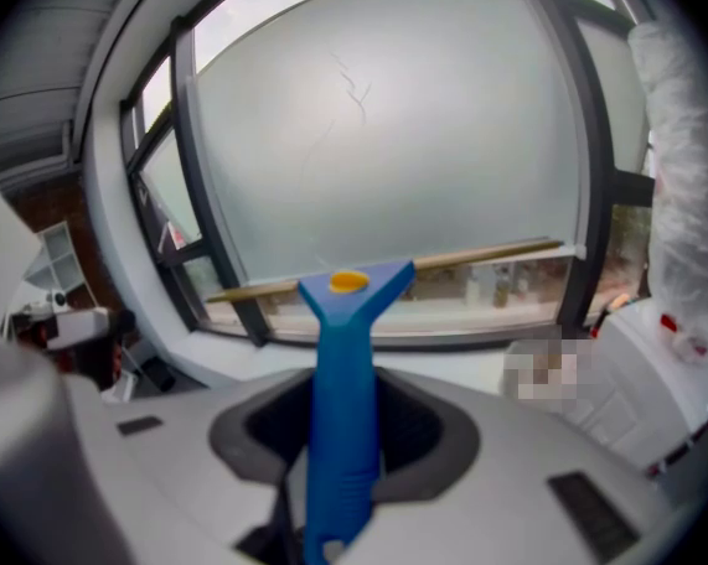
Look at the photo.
How far is the blue plastic squeegee at pixel x=342, y=399 from where the picture was taken? Report lengths in centimeters. Number only. 8.1
Which is closer to where the photo was taken from, the spot at pixel x=433, y=138 or the spot at pixel x=404, y=383? spot at pixel x=404, y=383
How far into the scene is the spot at pixel x=231, y=150, counting from the camera? Report lengths in centimeters. Number only. 64.1
Tell me how far into the scene the spot at pixel x=469, y=350 sits, measured from the camera. Report lengths in centimeters. Number only. 73.9
How far into the scene is the spot at pixel x=253, y=402, counting from the camera? Report lengths in centimeters. Number only. 6.3
